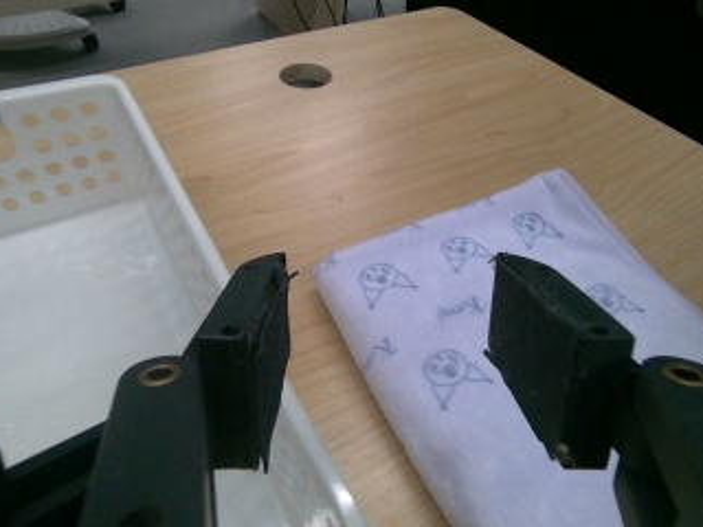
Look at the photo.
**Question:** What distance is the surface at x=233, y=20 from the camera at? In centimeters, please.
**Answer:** 180.5 cm

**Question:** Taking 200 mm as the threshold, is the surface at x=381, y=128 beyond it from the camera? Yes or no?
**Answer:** yes

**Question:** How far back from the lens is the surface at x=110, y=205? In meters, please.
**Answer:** 0.302 m

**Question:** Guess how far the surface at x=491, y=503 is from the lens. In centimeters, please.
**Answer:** 18.1 cm

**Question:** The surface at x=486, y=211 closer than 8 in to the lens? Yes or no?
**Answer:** no

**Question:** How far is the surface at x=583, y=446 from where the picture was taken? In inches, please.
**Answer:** 3.0 in

